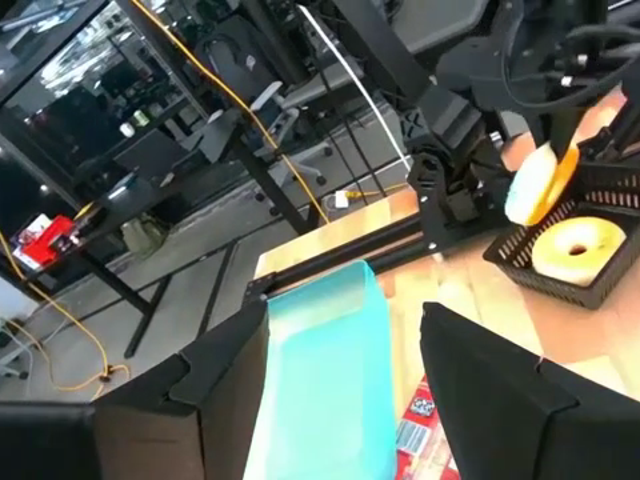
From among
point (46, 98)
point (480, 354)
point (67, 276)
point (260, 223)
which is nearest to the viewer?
point (480, 354)

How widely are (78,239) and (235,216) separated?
1.31 meters

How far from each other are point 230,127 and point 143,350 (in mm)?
1521

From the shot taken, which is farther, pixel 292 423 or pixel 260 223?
pixel 260 223

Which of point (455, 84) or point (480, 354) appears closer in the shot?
point (480, 354)

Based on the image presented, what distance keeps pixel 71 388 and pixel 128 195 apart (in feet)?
4.82

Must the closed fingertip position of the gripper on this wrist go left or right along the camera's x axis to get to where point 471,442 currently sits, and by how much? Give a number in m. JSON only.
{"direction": "right", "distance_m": 0.022}

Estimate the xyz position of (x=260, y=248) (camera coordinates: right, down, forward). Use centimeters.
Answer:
(-38.3, 5.6, 275.3)

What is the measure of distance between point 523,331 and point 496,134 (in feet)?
1.12

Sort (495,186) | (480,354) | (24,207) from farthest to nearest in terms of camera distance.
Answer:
(24,207) → (495,186) → (480,354)

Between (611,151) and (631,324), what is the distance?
194 millimetres

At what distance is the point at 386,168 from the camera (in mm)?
2562

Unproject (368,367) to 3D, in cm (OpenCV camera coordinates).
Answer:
(4.6, 12.1, 41.0)

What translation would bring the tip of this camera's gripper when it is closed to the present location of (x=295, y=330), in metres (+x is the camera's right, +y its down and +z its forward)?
(-0.041, 0.107, 0.498)

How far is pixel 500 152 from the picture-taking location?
0.65m

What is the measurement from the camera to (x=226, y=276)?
2737 millimetres

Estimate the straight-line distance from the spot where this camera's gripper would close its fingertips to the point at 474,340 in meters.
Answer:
0.04

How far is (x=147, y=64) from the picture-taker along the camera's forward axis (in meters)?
3.29

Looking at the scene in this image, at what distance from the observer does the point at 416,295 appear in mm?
543

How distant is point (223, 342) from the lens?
78mm

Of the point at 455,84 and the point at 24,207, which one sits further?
the point at 24,207

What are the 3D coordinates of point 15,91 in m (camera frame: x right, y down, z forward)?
(-2.396, -1.170, 3.272)

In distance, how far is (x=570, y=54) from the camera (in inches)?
11.56

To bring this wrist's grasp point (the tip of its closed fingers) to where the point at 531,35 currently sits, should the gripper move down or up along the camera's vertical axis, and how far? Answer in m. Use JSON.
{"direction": "up", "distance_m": 0.163}

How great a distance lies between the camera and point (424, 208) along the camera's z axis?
61.4 cm

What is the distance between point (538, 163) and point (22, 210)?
4.33 meters

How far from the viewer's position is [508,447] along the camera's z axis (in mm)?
68
